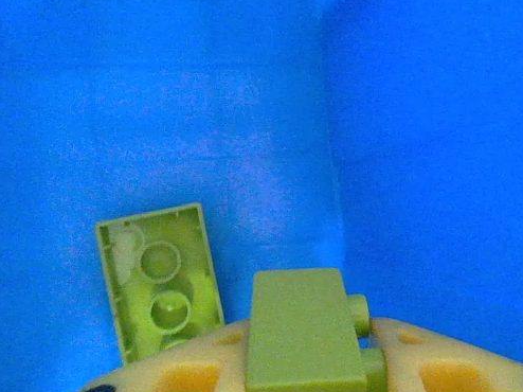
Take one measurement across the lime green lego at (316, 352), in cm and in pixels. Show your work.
Real size ≈ 2.3 cm
Edge pixels: (248, 352), (380, 352)
Apparent size = 380 - 248 = 132 px
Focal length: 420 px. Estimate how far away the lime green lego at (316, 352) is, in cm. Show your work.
Depth = focal length · real size / apparent size = 420 · 2.3 / 132 = 7.3 cm
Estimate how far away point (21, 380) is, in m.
0.12
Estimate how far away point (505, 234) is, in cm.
8.7
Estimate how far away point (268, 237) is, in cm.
14.8
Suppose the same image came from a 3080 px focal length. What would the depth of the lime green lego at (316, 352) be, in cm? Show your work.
Depth = focal length · real size / apparent size = 3080 · 2.3 / 132 = 53.7 cm
